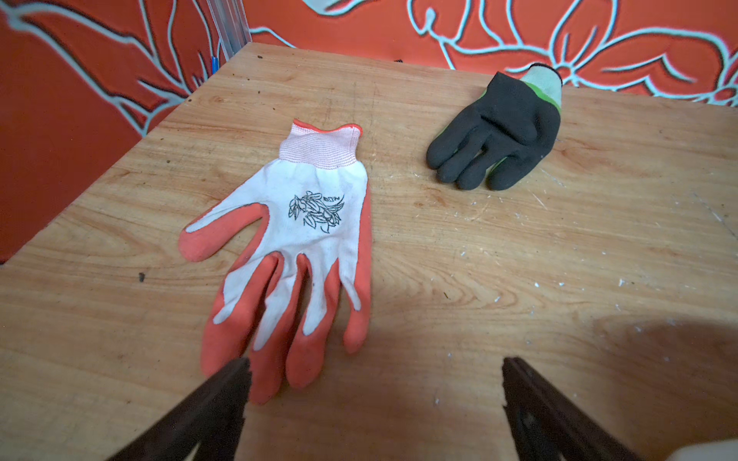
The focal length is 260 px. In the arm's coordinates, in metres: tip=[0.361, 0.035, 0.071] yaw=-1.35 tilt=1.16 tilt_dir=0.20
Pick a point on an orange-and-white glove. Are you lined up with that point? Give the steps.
Orange-and-white glove: pixel (304, 239)
Spot straight below the gripper: (367, 394)
Error right in the picture ≈ -0.045 m
Error up in the picture ≈ 0.083 m
Picture right, in the arm's axes = (cos(yaw), sin(yaw)) = (cos(-1.35), sin(-1.35)) = (0.219, -0.976)
Picture up, in the arm's axes = (-sin(yaw), cos(yaw)) = (0.976, 0.219)
Move = error right × picture right + error up × picture up = -0.045 × (0.219, -0.976) + 0.083 × (0.976, 0.219) = (0.071, 0.062) m
New position = tip + move = (0.361, 0.035) + (0.071, 0.062) = (0.432, 0.097) m
Distance to move = √(0.071² + 0.062²) = 0.094 m
Lined up (within 0.02 m)? 0.094 ≥ 0.02, so no
